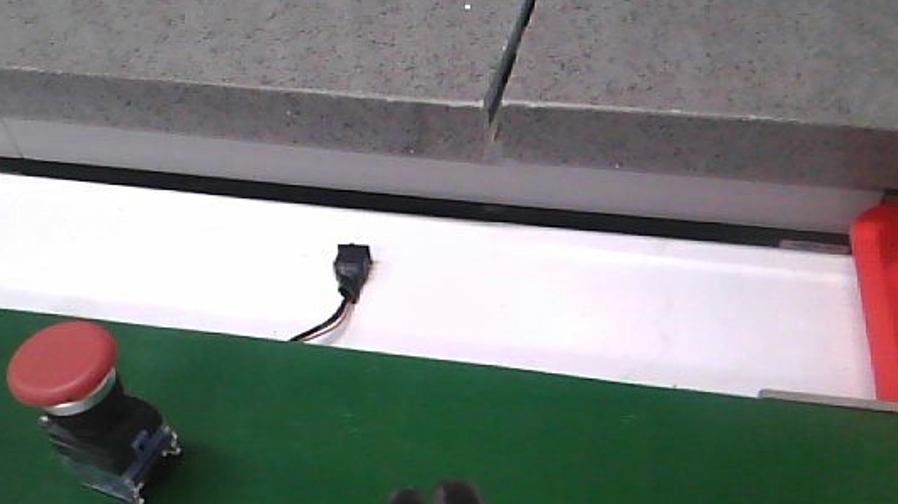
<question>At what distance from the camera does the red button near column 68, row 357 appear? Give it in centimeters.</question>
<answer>Looks like 29.8 cm.</answer>
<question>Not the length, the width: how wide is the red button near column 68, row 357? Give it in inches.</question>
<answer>Probably around 1.5 in.</answer>
